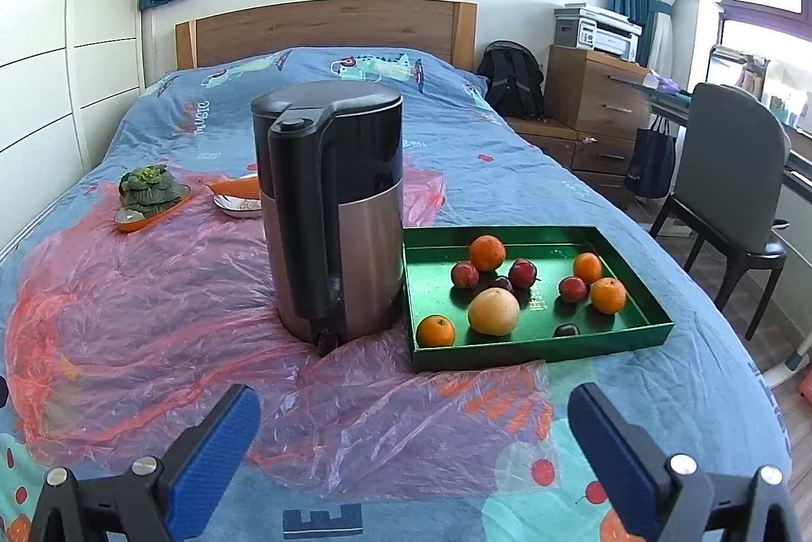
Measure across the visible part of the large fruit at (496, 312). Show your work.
Actual size ≈ 5.3 cm
Edge pixels: (467, 312), (519, 312)
Apparent size = 519 - 467 = 52 px
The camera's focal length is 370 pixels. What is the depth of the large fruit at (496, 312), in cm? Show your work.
Depth = focal length · actual size / apparent size = 370 · 5.3 / 52 = 37.7 cm
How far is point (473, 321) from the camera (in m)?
0.37
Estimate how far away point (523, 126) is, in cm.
156.0
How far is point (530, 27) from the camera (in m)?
1.56
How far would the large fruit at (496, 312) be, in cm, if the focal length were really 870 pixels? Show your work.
Depth = focal length · actual size / apparent size = 870 · 5.3 / 52 = 88.7 cm
